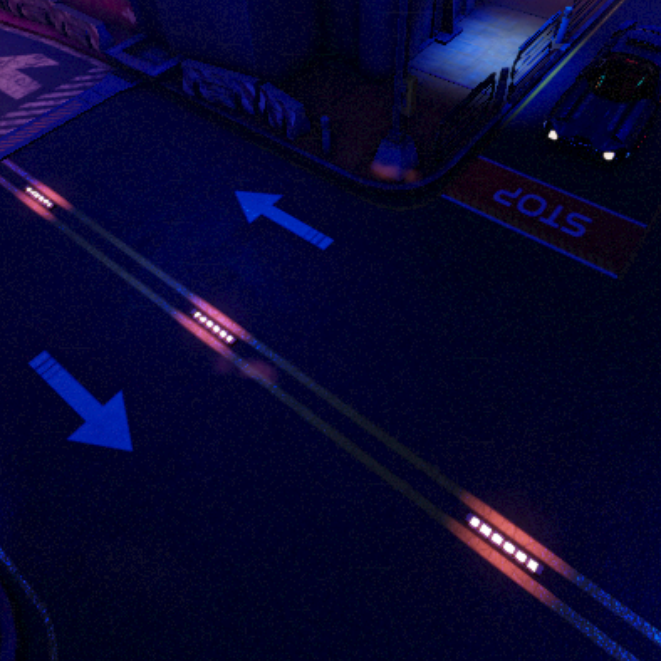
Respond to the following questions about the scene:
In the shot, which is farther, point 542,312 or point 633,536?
point 542,312

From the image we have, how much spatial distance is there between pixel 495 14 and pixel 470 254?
417 inches

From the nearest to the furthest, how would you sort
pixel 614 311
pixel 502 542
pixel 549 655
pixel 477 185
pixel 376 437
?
1. pixel 549 655
2. pixel 502 542
3. pixel 376 437
4. pixel 614 311
5. pixel 477 185

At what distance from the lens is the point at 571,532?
8499mm

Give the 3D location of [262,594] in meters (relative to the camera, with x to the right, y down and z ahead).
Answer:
(-0.97, 3.66, 8.25)

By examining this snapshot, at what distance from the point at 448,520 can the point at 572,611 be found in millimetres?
1921

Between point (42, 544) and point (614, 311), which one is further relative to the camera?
point (614, 311)

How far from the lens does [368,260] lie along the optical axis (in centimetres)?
1143

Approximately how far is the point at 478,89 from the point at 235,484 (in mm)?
10218

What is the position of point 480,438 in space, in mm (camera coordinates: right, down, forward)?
(2502, 1721, 9296)

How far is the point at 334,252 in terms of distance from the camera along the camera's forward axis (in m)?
11.6

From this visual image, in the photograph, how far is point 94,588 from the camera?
8.38 metres

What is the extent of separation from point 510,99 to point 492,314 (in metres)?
7.15

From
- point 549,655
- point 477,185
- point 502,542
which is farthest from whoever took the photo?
point 477,185

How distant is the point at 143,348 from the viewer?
10489 millimetres

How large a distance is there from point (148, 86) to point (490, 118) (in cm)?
1010

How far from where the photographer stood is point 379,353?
10.2m

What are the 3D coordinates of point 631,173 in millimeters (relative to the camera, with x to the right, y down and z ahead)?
(7267, -3842, 12541)

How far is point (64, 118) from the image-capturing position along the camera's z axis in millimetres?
14542

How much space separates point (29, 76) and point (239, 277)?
11.2 m

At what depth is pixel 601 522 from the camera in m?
8.55

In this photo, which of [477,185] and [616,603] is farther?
[477,185]

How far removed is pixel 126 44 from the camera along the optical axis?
52.4 ft
